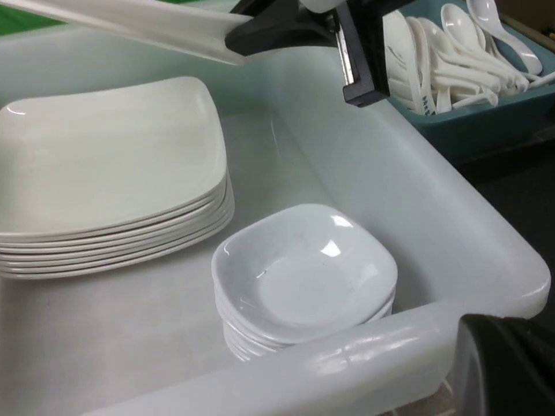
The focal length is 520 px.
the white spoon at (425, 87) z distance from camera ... 58.0 centimetres
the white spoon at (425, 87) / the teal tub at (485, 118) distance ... 7.7 centimetres
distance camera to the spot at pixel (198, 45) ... 35.9 centimetres
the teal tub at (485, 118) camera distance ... 54.1 centimetres
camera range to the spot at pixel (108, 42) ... 61.4 centimetres
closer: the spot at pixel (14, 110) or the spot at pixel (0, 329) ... The spot at pixel (0, 329)
